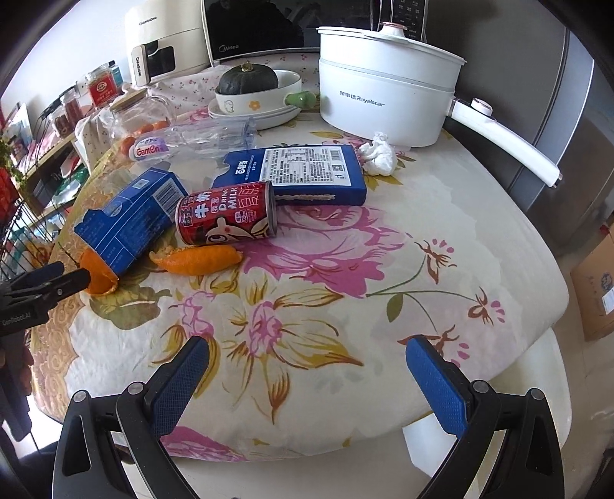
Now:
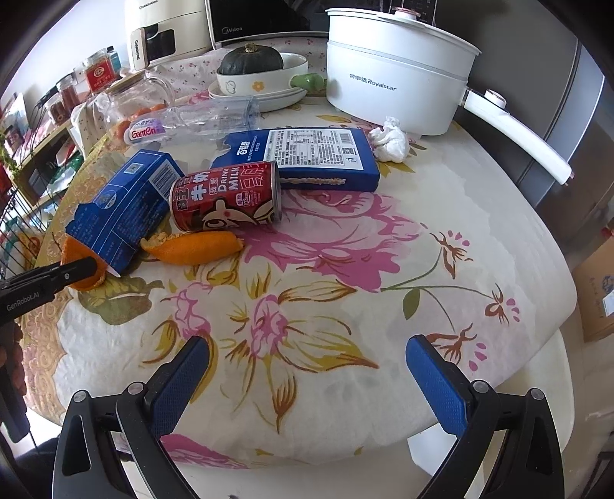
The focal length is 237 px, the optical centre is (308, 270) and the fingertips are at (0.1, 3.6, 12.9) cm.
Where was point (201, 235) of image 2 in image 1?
[204, 248]
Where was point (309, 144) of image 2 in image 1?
[301, 163]
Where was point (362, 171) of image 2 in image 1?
[350, 186]
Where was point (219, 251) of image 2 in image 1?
[220, 263]
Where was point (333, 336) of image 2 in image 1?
[322, 337]
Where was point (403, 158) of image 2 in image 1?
[391, 171]
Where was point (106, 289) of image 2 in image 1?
[117, 297]
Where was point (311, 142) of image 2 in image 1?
[303, 161]
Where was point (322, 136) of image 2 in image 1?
[313, 154]
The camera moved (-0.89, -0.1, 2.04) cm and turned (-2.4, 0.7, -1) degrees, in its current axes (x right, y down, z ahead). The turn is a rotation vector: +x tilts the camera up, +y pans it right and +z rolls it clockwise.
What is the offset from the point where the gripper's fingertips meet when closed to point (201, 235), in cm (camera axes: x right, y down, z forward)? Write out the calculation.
Match in image 1: (204, 248)
Lens distortion: small
With the camera's turn undone = (204, 248) rotated by (2.4, -0.7, 1) degrees = (200, 236)
Parallax in x = 200 - 201 = -1 px, too small to triangulate
Depth ≈ 16.5 cm
Right of the camera ≈ -8.1 cm
Down from the camera ≈ -2.6 cm
Offset = (right, down, depth) - fingertips = (-8.1, -2.6, 16.5) - (0.1, 3.6, 12.9) = (-8.2, -6.2, 3.6) cm
Between the fingers? no
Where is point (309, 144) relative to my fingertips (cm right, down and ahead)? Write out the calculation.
Match in image 1: (301, 163)
Lens distortion: too large to triangulate
Depth ≈ 21.3 cm
Right of the camera ≈ 0.0 cm
Down from the camera ≈ -12.5 cm
Offset = (right, down, depth) - fingertips = (0.0, -12.5, 21.3) - (0.1, 3.6, 12.9) = (-0.1, -16.1, 8.4) cm
Between the fingers? no
